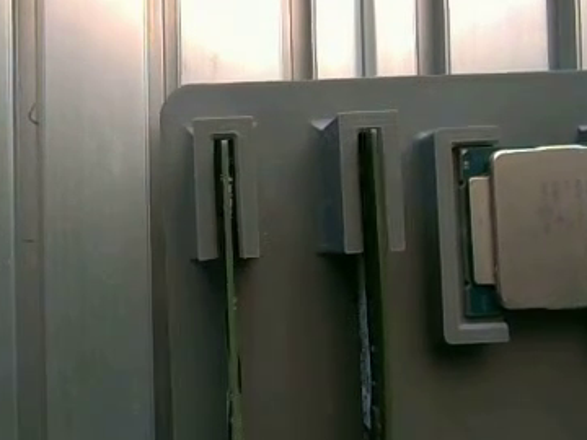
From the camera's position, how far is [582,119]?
0.20 meters

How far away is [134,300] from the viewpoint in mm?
181

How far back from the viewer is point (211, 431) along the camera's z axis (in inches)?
7.08

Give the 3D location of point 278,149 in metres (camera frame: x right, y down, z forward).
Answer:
(-0.005, -0.020, 0.184)

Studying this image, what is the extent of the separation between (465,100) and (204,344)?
0.10 m

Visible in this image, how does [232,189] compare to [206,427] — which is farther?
[206,427]

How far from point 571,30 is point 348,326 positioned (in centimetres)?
11.3

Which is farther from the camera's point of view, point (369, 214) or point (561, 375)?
point (561, 375)

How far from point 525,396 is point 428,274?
4.5 centimetres

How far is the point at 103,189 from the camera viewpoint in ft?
0.59

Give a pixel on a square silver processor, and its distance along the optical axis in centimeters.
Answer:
[560, 227], 18.0 centimeters

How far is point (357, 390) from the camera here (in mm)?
183

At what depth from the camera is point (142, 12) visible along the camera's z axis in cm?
18.6

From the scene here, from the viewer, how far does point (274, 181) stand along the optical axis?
18.3cm

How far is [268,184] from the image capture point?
183 mm

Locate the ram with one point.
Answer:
(230, 313)

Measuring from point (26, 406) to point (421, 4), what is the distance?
6.57 inches

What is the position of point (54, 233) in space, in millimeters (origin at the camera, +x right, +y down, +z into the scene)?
(-69, 4, 178)
